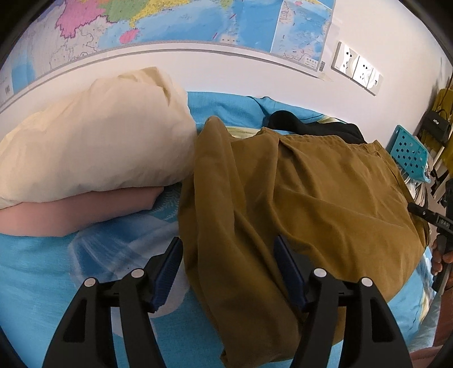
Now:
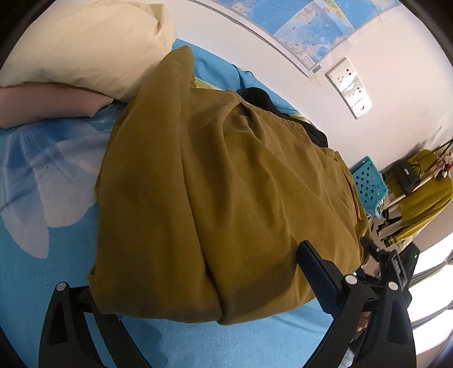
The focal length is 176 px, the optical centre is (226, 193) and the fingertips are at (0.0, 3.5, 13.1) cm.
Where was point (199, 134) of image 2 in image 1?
[256, 215]
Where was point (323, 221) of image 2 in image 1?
[385, 240]
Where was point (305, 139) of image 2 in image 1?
[346, 151]
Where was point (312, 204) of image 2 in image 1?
[372, 230]
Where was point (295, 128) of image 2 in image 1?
[333, 142]
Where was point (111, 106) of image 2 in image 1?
[162, 191]
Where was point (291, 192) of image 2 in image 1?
[353, 229]
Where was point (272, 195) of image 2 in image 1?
[339, 243]
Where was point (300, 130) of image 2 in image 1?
[339, 143]
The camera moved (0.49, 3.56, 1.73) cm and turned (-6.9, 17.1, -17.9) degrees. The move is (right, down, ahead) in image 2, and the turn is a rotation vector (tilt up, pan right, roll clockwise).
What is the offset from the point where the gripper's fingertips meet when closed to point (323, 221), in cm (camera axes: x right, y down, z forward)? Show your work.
Match in image 1: (385, 240)
Lens distortion: too large to triangulate
Estimated depth ≈ 13.6 cm
Right of the camera ≈ 8.5 cm
Down from the camera ≈ 2.5 cm
Offset = (right, down, depth) - fingertips = (8.5, 2.5, 13.6) - (0.0, 3.5, 13.1) = (8.5, -1.0, 0.5) cm
Would closing now pinch that exact spot? no
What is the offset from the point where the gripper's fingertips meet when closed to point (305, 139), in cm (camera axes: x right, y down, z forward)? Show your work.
Match in image 1: (346, 151)
Lens distortion: too large to triangulate
Estimated depth ≈ 22.6 cm
Right of the camera ≈ 11.3 cm
Down from the camera ≈ -7.8 cm
Offset = (right, down, depth) - fingertips = (11.3, -7.8, 22.6) - (0.0, 3.5, 13.1) = (11.3, -11.3, 9.5) cm
Would closing now pinch that exact spot? no
